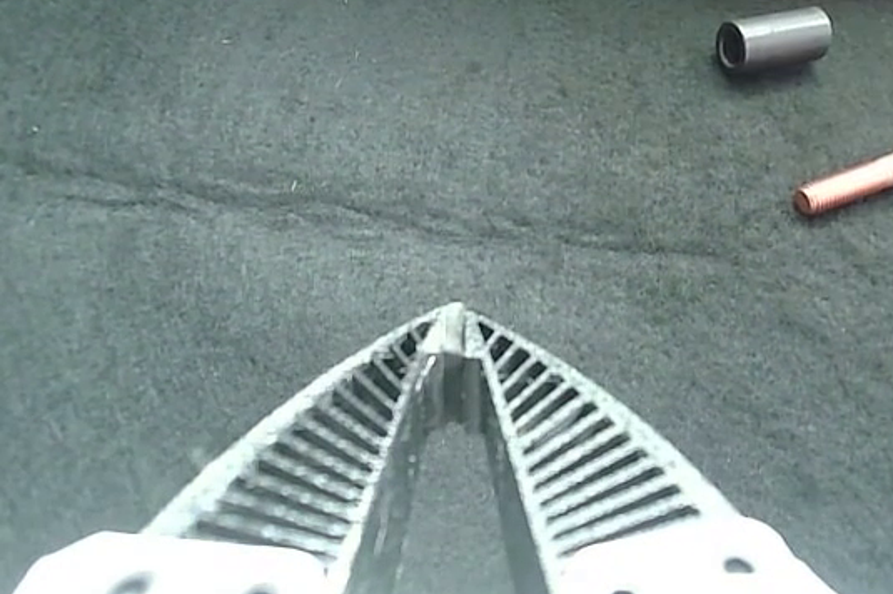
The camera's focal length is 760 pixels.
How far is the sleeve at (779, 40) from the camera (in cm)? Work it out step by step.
True size ≈ 3.6 cm
Edges: (717, 51), (832, 32)
Size in the image = √((832 - 717)² + (51 - 32)²) = 117 px
Depth = focal length · true size / size in the image = 760 · 3.6 / 117 = 23.4 cm
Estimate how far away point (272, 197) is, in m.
0.20
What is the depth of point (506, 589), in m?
0.16
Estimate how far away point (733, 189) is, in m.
0.22
